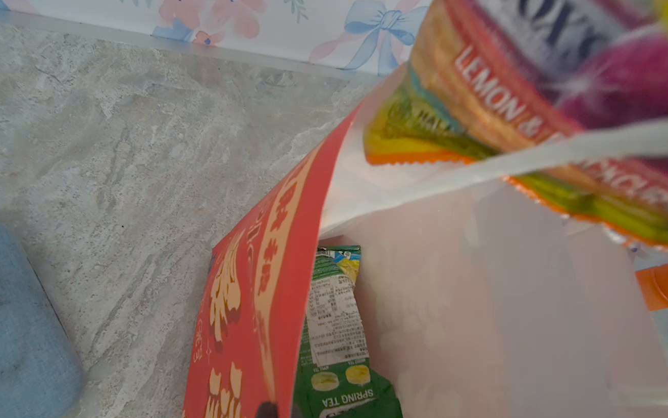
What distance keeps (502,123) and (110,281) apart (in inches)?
12.81

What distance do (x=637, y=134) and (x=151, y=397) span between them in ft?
1.07

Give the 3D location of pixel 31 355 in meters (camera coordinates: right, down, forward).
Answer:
(-0.217, 0.098, 0.212)

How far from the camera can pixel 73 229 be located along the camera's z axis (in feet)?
0.95

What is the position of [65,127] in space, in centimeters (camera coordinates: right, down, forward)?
(-28.2, -8.0, 32.4)

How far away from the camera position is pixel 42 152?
0.995 feet

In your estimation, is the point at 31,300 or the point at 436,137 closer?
the point at 436,137

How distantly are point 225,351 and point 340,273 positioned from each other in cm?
13.6

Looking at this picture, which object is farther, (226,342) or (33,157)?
(33,157)

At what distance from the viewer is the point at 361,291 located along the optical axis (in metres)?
0.29

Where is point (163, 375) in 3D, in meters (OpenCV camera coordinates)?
(-0.150, 0.137, 0.276)

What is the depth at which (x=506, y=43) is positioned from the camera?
0.08 meters

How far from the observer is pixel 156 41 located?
426 mm

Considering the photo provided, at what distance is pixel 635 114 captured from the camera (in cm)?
7.1

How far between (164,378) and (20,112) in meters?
0.29

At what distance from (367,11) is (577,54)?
511 mm

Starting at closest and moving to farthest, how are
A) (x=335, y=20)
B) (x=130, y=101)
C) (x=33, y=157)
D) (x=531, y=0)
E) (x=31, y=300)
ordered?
1. (x=531, y=0)
2. (x=31, y=300)
3. (x=33, y=157)
4. (x=130, y=101)
5. (x=335, y=20)

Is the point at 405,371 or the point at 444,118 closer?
the point at 444,118

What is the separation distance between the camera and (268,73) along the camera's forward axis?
0.49 m

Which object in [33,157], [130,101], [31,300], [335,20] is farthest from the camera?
[335,20]

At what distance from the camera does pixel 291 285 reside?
0.298 ft

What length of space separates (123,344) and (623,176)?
1.080ft

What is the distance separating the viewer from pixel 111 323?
27.3 centimetres
